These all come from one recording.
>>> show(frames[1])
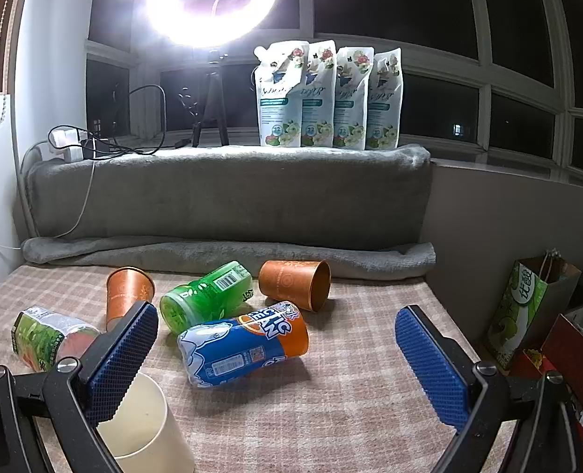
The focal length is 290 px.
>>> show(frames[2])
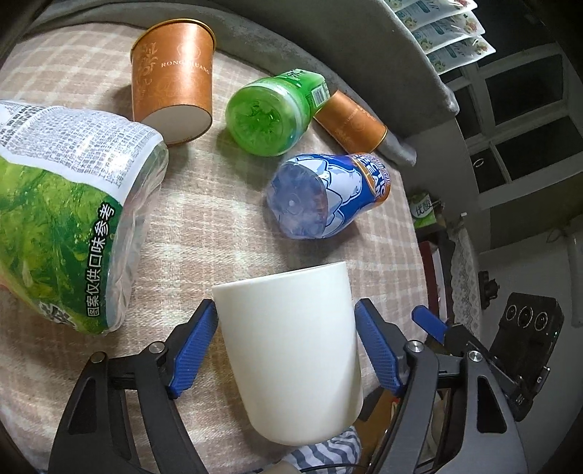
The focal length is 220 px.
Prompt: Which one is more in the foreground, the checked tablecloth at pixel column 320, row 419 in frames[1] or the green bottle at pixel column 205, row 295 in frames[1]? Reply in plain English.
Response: The nearer to the camera, of the checked tablecloth at pixel column 320, row 419 in frames[1] and the green bottle at pixel column 205, row 295 in frames[1], is the checked tablecloth.

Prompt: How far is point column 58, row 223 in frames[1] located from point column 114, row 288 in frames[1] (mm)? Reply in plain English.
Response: The actual distance between point column 58, row 223 in frames[1] and point column 114, row 288 in frames[1] is close to 336 millimeters.

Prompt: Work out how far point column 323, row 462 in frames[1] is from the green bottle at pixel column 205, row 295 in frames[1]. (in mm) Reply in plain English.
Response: Point column 323, row 462 in frames[1] and the green bottle at pixel column 205, row 295 in frames[1] are 224 millimeters apart.

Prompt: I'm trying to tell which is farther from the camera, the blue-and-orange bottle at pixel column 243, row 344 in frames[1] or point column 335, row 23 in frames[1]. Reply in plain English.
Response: Between the blue-and-orange bottle at pixel column 243, row 344 in frames[1] and point column 335, row 23 in frames[1], the one lying at greater depth is point column 335, row 23 in frames[1].

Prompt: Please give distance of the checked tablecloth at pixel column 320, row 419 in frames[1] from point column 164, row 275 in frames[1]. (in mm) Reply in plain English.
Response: The Euclidean distance from the checked tablecloth at pixel column 320, row 419 in frames[1] to point column 164, row 275 in frames[1] measures 350 millimeters.

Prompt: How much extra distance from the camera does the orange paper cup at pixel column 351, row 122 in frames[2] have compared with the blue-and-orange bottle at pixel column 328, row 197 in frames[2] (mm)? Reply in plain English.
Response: The depth of the orange paper cup at pixel column 351, row 122 in frames[2] minus the depth of the blue-and-orange bottle at pixel column 328, row 197 in frames[2] comes out to 102 millimeters.

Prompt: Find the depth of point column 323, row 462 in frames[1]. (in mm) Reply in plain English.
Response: As far as I can tell, point column 323, row 462 in frames[1] is 184 millimeters from the camera.

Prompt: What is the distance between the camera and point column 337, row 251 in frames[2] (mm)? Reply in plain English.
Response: From where the picture was taken, point column 337, row 251 in frames[2] is about 220 millimeters away.

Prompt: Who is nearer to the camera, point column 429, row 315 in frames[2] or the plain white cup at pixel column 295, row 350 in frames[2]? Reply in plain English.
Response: Looking at point column 429, row 315 in frames[2] and the plain white cup at pixel column 295, row 350 in frames[2], what sits nearer the lens is the plain white cup at pixel column 295, row 350 in frames[2].

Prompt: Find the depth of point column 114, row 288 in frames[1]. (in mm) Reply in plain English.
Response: From where the picture was taken, point column 114, row 288 in frames[1] is about 313 millimeters away.

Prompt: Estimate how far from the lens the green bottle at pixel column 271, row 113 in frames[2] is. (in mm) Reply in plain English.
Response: Along the camera's viewing axis, the green bottle at pixel column 271, row 113 in frames[2] is 143 millimeters out.

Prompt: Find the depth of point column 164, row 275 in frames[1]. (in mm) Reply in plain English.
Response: The distance between the lens and point column 164, row 275 in frames[1] is 457 millimeters.

